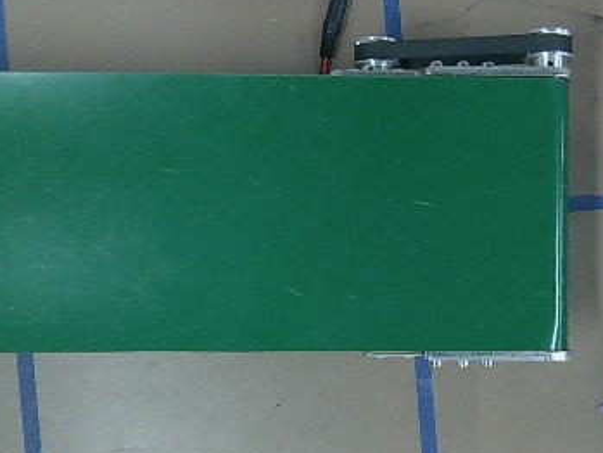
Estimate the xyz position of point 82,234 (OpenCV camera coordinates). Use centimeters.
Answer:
(-11.6, 0.5, 44.9)

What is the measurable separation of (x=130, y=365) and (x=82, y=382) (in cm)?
3.2

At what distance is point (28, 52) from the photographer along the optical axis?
1.722 feet

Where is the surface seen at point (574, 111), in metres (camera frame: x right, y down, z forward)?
(0.174, -0.074, 0.496)

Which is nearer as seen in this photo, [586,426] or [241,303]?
[241,303]

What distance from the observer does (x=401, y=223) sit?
17.08 inches

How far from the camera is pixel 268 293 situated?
0.439 m

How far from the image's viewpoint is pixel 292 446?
1.654 feet

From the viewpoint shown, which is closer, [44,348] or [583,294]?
[44,348]

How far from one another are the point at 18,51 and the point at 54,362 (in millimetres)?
193

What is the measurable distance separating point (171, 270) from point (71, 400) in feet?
0.434

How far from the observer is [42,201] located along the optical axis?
0.451 meters

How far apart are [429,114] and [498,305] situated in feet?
0.364

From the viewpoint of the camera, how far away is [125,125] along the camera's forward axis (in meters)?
0.449

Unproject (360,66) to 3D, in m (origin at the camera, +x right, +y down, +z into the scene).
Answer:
(0.034, -0.093, 0.469)

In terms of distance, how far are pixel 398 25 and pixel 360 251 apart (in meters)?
0.160

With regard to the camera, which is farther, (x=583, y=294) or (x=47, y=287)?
(x=583, y=294)

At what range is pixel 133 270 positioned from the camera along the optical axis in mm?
446

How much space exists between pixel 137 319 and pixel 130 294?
1.4cm

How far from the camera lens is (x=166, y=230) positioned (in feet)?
1.461

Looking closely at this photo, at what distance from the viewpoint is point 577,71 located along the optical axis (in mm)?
496
